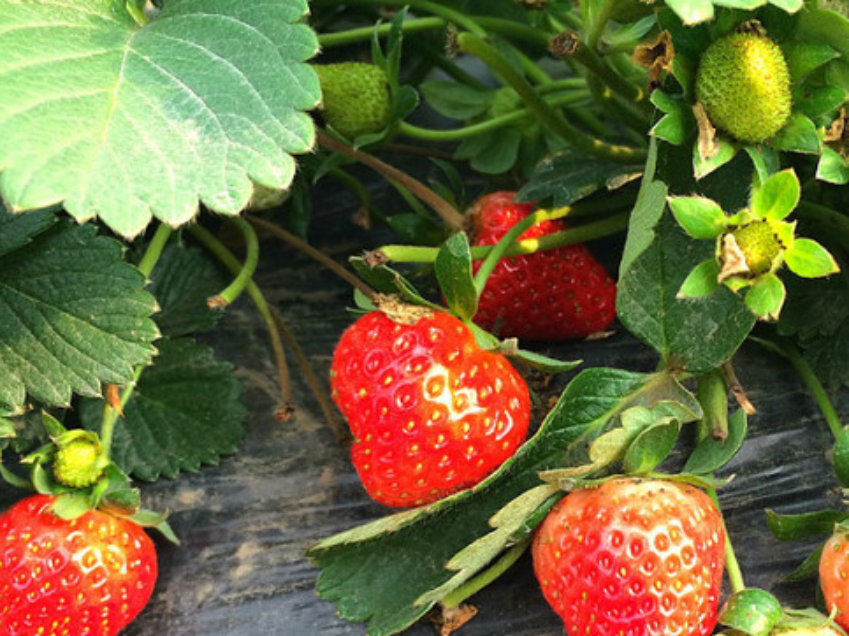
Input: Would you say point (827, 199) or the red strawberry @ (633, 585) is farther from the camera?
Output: Farther: point (827, 199)
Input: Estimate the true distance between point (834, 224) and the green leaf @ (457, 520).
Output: Around 4.1 in, point to point.
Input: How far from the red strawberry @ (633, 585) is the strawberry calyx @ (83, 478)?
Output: It comes to 4.4 in.
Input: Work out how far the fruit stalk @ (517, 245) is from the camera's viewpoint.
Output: I'd estimate 13.2 in.
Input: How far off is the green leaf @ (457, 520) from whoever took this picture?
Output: Its depth is about 12.5 in.
